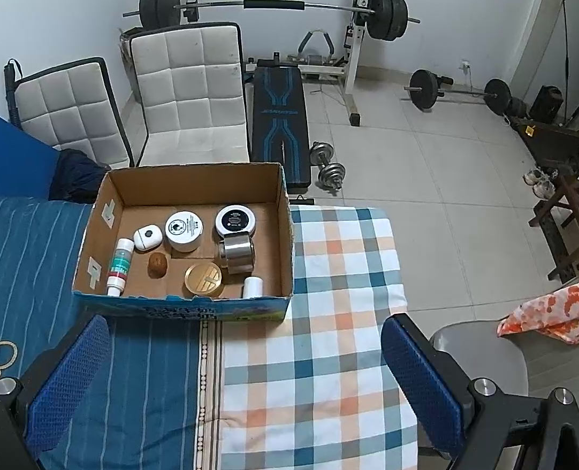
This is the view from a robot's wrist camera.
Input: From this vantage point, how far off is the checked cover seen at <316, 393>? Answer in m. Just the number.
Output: 0.466
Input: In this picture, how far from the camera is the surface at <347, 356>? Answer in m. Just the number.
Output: 0.501
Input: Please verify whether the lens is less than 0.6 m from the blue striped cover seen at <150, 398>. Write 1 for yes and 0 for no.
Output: 1
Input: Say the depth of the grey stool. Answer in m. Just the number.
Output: 0.775
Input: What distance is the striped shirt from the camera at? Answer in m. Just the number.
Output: Not in the image.
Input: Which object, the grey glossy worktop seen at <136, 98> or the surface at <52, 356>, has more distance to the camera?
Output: Can't see any grey glossy worktop.
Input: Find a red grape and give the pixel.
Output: Not in frame.
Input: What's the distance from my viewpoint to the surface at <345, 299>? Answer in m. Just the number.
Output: 0.553
